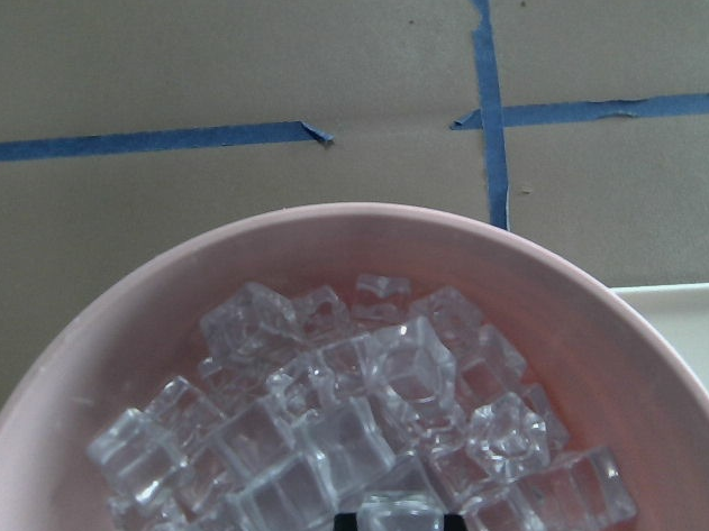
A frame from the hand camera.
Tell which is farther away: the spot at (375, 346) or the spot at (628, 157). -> the spot at (628, 157)
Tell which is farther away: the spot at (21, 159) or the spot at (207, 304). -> the spot at (21, 159)
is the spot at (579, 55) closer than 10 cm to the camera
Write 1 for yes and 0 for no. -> 0
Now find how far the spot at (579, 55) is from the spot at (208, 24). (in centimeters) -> 18 cm
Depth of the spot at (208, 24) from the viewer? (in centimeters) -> 26 cm
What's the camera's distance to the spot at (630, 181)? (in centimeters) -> 24 cm
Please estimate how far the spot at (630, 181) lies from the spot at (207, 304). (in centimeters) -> 20 cm
